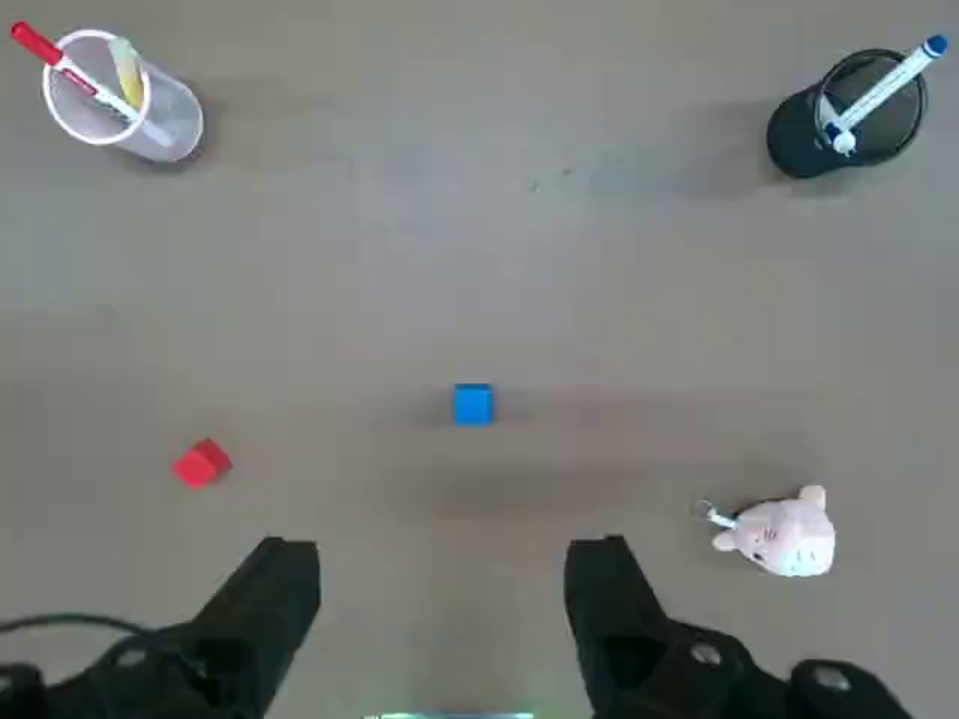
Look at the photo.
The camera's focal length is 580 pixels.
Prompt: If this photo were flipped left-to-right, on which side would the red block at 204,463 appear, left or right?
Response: right

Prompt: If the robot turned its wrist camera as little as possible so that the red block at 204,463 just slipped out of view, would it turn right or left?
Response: right

